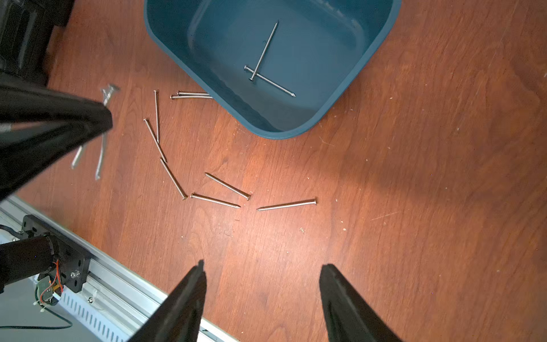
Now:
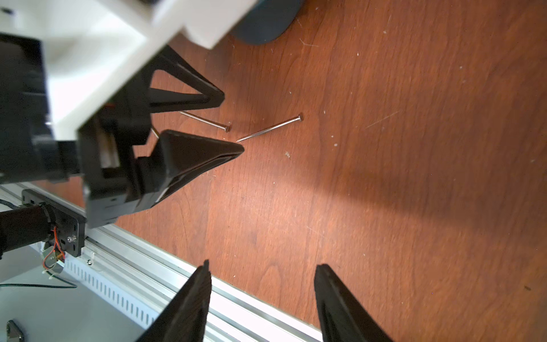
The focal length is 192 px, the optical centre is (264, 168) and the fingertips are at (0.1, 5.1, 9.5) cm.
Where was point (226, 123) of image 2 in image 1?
[248, 192]
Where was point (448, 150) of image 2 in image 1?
[435, 250]
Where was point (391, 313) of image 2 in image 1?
out of view
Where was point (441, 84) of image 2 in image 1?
[431, 198]
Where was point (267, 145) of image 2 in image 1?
[284, 218]
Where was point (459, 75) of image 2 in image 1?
[445, 194]
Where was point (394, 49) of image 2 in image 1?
[396, 163]
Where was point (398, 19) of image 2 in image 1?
[399, 140]
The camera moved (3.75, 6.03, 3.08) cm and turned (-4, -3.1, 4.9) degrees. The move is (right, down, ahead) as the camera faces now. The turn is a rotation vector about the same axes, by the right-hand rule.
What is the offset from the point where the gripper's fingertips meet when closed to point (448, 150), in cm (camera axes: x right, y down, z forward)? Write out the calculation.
In image 1: (435, 250)
Lens distortion: small, but non-square pixels can throw off triangulation
Depth: about 15.1 cm
Right of the camera = (x - centre x) * depth / focal length = (448 - 264) * 15.1 / 192 = 14.5 cm
Down from the camera = (y - centre y) * depth / focal length = (150 - 168) * 15.1 / 192 = -1.4 cm
Offset = (right, down, depth) - fingertips = (14.5, -1.4, 15.1) - (0.1, 5.1, 9.5) = (14.4, -6.5, 5.6) cm
Between the fingers? no
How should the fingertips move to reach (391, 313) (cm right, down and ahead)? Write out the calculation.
In image 1: out of view, so can't triangulate
Depth: about 17.5 cm
Right of the camera: about 11.6 cm
Down from the camera: about 12.4 cm
Offset = (right, down, depth) - fingertips = (11.6, 12.4, 17.5) - (0.1, 5.1, 9.5) = (11.5, 7.3, 8.0) cm
Between the fingers? no
